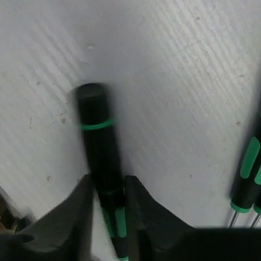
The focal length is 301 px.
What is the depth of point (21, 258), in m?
0.040
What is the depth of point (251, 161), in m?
0.132
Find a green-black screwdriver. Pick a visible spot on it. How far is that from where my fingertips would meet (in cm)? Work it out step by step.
Where the fingertips would meet: at (108, 182), depth: about 14.9 cm
Green-black screwdriver: at (99, 145), depth: about 12.9 cm
Ahead = object depth - fingertip depth = 12.9 - 14.9 = -2.0 cm
Right of the fingertips: about -0.3 cm
Down from the fingertips: about -1.9 cm
Total distance = sqrt(ahead^2 + right^2 + down^2) = sqrt((-2.0)^2 + (-0.3)^2 + (-1.9)^2) = 2.8 cm
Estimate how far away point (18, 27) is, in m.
0.117
